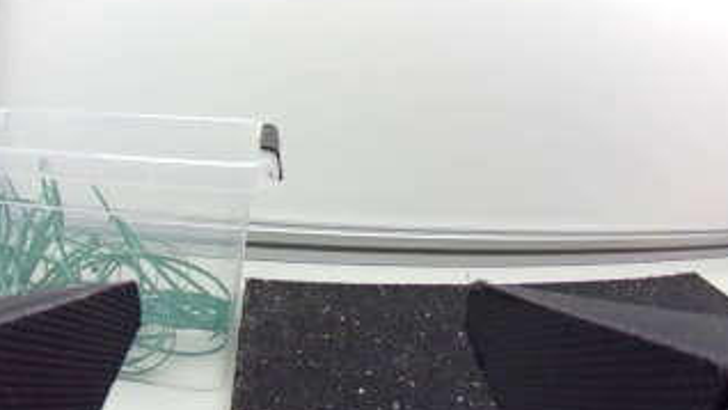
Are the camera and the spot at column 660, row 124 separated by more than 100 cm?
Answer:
No.
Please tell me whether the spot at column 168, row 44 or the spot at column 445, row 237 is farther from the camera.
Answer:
spot at column 445, row 237
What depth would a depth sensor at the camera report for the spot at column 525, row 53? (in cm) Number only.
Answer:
63.1
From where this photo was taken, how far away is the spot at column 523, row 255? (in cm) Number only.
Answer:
67.1
